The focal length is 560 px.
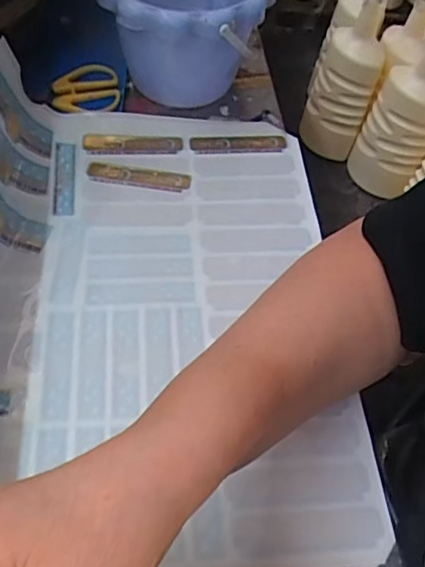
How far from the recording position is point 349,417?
395mm

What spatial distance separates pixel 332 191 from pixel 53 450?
63.8cm

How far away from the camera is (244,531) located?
34.8 centimetres

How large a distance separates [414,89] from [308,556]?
0.63m

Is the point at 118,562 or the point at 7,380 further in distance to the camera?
the point at 7,380

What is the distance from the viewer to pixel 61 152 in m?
0.51

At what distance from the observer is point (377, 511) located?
1.195 feet

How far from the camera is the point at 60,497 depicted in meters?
0.20

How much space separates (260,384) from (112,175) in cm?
30.9

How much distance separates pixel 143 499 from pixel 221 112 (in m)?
0.44

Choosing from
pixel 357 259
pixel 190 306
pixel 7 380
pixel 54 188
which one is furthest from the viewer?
pixel 54 188

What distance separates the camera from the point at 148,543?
0.640 ft

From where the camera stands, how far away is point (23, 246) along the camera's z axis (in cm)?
45.1

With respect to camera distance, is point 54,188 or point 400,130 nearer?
point 54,188

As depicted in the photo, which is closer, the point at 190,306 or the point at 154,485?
the point at 154,485

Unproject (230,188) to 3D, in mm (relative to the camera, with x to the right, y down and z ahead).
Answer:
(16, -86, 510)

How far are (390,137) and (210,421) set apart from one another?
0.69 m

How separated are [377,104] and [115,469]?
0.75m

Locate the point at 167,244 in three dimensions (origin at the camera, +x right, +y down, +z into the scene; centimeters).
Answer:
(-3.8, -3.3, 46.9)

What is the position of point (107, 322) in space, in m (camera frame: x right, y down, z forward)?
(-0.079, 0.029, 0.422)

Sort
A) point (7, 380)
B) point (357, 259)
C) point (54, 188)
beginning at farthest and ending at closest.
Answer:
point (54, 188)
point (7, 380)
point (357, 259)

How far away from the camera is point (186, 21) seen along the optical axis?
17.25 inches

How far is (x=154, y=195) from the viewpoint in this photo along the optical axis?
0.49m
